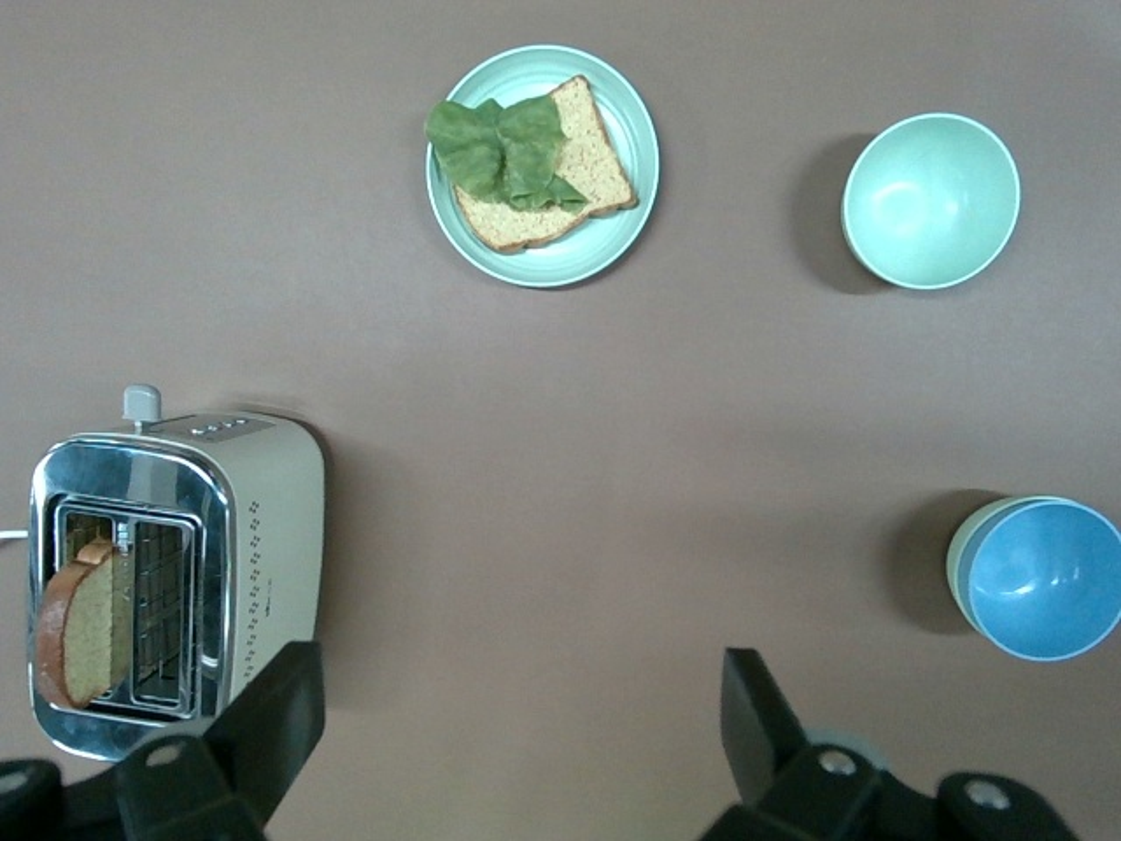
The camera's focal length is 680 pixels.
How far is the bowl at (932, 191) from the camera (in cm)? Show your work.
True size ≈ 13.4 cm
Edge pixels: (872, 141), (991, 260)
Apparent size = sqrt((991 - 872)^2 + (260 - 141)^2) = 168 px
Depth = focal length * true size / apparent size = 680 * 13.4 / 168 = 54.2 cm
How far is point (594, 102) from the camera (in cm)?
57.2
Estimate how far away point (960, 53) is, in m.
0.56
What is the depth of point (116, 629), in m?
0.49
